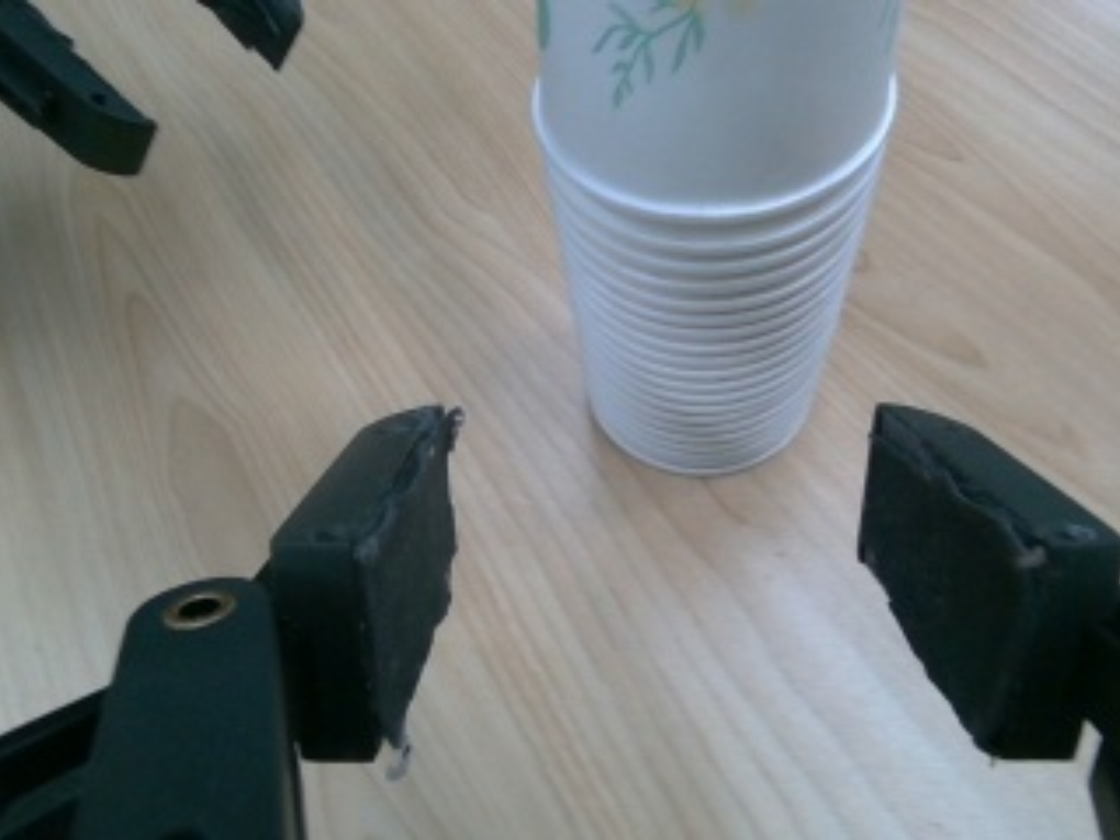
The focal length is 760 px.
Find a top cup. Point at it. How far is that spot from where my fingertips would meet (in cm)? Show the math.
Where the fingertips would meet: pixel (656, 463), depth ≈ 11.2 cm
Top cup: pixel (715, 96), depth ≈ 11.4 cm
Ahead = object depth - fingertip depth = 11.4 - 11.2 = 0.2 cm
Right of the fingertips ≈ 0.9 cm
Down from the fingertips ≈ -5.5 cm
Distance = √(ahead² + right² + down²) = √(0.2² + 0.9² + (-5.5)²) = 5.6 cm
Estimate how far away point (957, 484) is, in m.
0.08
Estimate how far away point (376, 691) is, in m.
0.07
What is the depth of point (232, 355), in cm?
26.9
